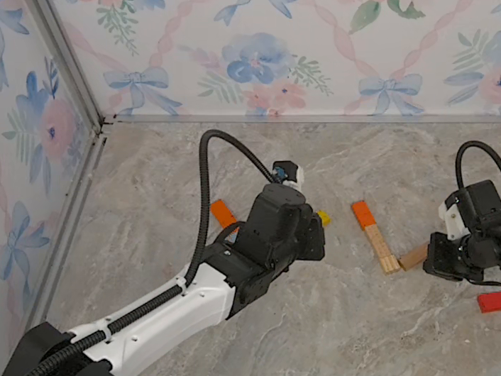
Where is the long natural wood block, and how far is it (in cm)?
(384, 252), 100.3 cm
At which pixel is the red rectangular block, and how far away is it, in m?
(497, 301), 0.949 m
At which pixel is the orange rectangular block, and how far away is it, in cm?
(365, 217), 105.9 cm
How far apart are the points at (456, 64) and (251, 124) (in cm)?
48.0
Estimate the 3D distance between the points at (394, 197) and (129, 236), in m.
0.54
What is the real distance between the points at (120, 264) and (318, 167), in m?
0.44
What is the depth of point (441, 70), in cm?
117.1
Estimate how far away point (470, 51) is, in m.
1.14
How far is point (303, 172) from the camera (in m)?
1.14
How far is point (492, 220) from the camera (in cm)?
77.5
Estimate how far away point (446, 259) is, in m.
0.86
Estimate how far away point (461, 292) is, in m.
0.96
